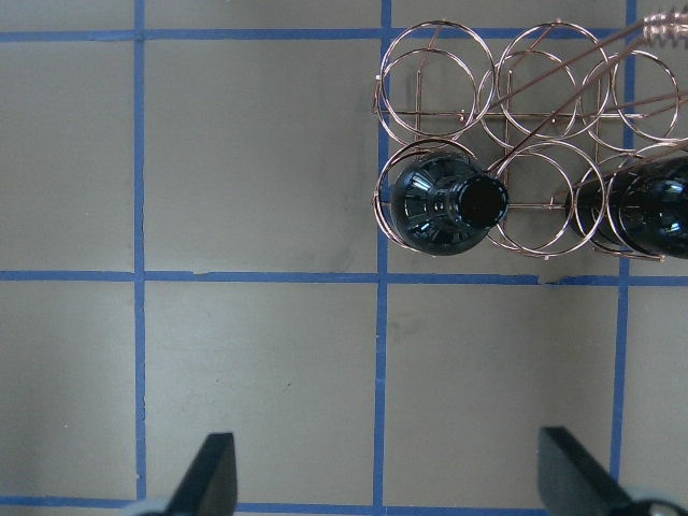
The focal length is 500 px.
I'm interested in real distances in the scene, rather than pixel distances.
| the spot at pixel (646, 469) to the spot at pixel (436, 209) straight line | 16.0in |
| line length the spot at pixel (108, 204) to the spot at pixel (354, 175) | 9.8in |
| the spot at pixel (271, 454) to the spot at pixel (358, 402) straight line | 4.1in |
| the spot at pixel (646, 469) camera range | 19.6in |
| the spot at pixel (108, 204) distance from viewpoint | 19.6in |
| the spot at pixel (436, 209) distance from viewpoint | 11.4in |
